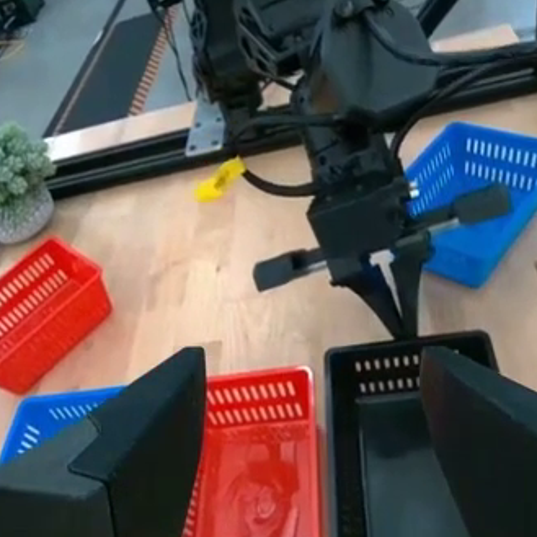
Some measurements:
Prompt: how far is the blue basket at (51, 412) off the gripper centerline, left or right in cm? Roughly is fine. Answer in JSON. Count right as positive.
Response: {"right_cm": -19}

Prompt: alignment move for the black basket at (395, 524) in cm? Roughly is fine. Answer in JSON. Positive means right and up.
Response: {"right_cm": 7, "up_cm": -21}

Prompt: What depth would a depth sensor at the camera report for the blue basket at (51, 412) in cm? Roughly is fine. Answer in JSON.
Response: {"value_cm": 43}

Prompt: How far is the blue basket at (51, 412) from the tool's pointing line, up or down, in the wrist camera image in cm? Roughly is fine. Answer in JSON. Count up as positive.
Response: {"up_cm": -20}

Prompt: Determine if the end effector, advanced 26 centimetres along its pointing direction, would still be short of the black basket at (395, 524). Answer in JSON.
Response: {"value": false}

